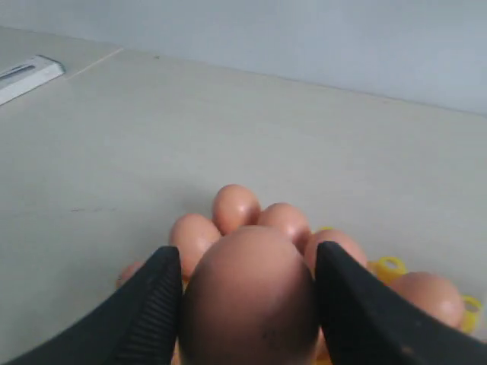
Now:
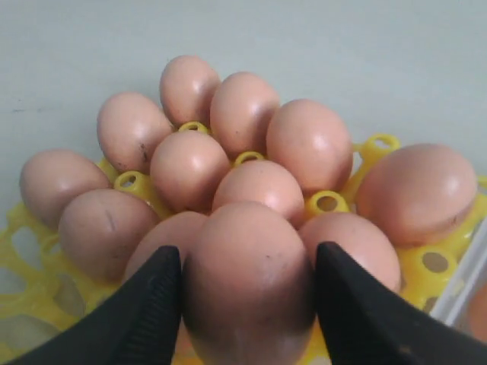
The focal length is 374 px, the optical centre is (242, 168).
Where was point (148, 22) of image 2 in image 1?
[184, 132]
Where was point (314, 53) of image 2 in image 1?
[327, 169]
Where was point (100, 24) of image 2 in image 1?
[143, 131]
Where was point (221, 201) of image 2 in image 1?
hidden
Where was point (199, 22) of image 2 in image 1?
[229, 134]
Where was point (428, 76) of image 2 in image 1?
[421, 195]
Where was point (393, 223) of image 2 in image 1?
hidden
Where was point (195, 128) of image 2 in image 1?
hidden
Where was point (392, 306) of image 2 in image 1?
on the gripper
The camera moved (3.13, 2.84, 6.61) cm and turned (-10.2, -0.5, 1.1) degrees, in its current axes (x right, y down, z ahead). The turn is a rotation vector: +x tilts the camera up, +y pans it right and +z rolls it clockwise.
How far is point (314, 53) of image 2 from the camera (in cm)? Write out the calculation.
In image 1: (327, 169)
Lens distortion: small
With the camera's turn undone = (327, 169) rotated by (10.2, 0.5, -1.1) degrees = (331, 100)
Parallax in y = 100 − 53 = 47 px
Pixels from centre = 100 − 168 = -68 px
Depth = (focal length × move down − pixels from centre × move ahead) / parallax = (374 × 2.84 − (-68) × 6.61) / 47 = (1062.16 − (-449.48)) / 47 = 1511.64 / 47 = 32.2 cm
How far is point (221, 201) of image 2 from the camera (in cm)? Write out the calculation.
In image 1: hidden, so can't triangulate
Estimated depth ≈ 15.8 cm
